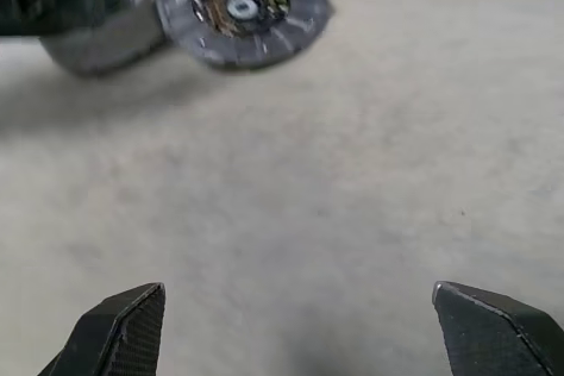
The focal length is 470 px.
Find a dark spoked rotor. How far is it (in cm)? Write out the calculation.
Pixel: (238, 16)
Edges: (161, 15), (330, 15)
Span in pixels = 330 − 161 = 169 px
Physical span ≈ 8.3 cm
Distance = focal length × physical span ÷ span in pixels = 470 × 8.3 ÷ 169 = 23.1 cm
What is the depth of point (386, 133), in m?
0.18
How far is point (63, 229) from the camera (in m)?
0.19
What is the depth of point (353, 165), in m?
0.18
